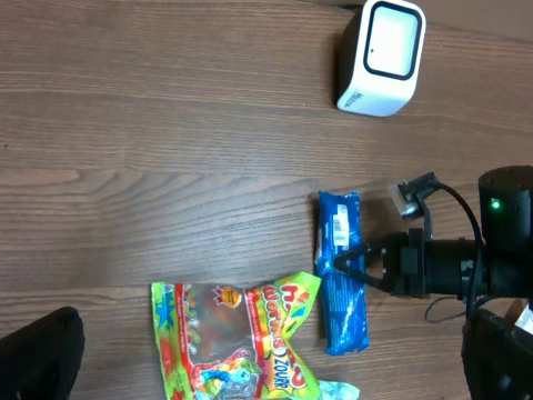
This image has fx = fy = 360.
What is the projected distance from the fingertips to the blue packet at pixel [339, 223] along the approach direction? It's 11.8 in.
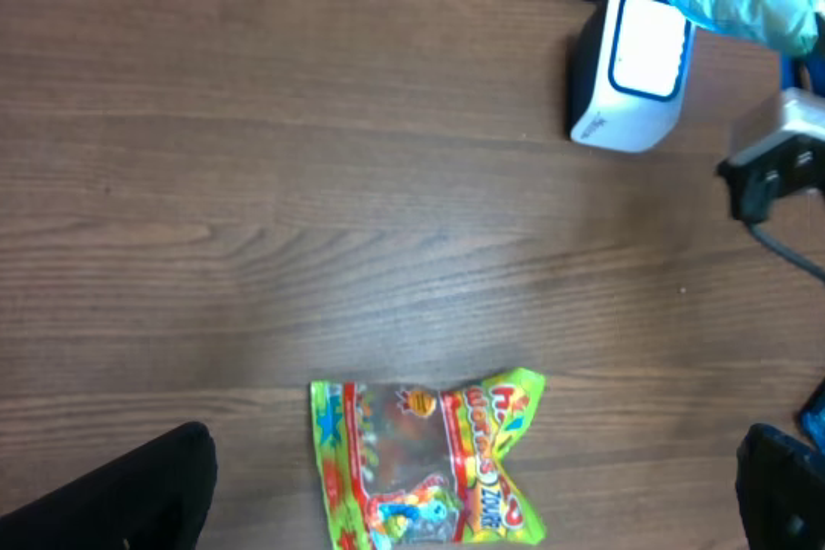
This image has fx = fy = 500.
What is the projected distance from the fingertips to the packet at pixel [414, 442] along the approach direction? It's 7.7 in.
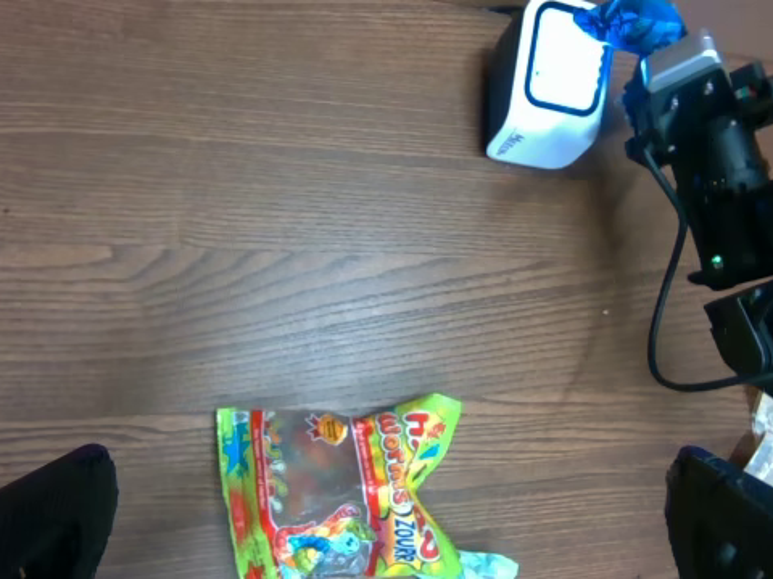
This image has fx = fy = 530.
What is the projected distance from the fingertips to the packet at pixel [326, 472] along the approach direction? It's 7.7 in.
